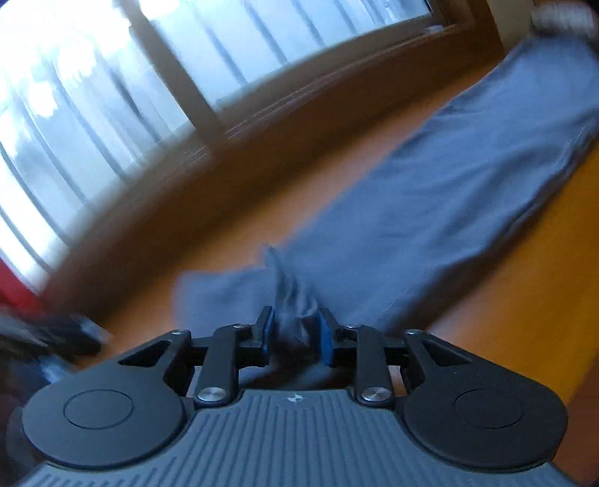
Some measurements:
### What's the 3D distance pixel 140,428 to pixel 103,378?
~0.8 inches

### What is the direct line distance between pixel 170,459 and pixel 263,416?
~0.9 inches

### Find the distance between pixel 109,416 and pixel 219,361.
~1.3 inches

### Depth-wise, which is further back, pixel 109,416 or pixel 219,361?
pixel 219,361

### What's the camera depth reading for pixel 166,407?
~1.9 inches

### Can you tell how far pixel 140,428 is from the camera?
~1.6 inches

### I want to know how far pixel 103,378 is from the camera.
~2.0 inches

